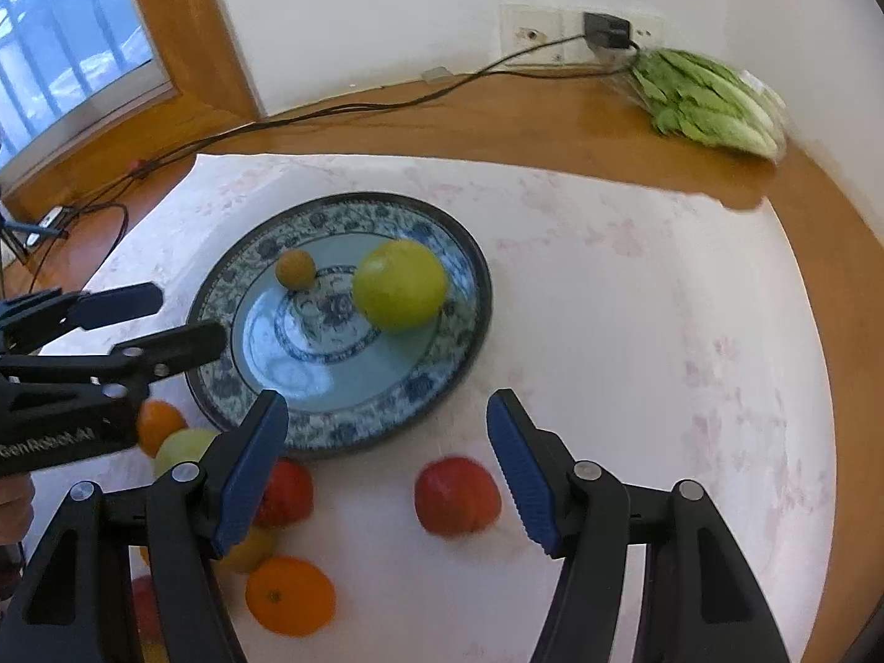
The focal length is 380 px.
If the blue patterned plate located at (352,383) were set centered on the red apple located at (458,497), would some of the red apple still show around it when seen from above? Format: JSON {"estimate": "no"}
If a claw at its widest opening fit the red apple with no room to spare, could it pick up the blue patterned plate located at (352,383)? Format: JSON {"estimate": "no"}
